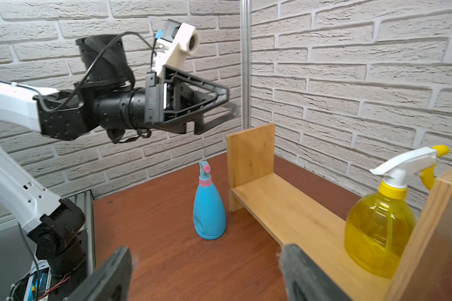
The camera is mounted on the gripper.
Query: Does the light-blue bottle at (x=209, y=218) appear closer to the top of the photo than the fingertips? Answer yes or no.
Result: yes
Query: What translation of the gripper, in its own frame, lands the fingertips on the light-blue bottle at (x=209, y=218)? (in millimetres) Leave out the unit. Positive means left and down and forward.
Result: [1, 280, 294]
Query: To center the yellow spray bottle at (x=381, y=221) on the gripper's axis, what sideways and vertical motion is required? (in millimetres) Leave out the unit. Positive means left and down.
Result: [-262, 150]
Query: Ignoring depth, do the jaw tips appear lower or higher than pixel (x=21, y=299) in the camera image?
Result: higher
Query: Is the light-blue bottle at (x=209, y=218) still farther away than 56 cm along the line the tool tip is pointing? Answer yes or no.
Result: no
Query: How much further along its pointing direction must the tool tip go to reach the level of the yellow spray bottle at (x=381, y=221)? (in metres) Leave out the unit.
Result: 0.165
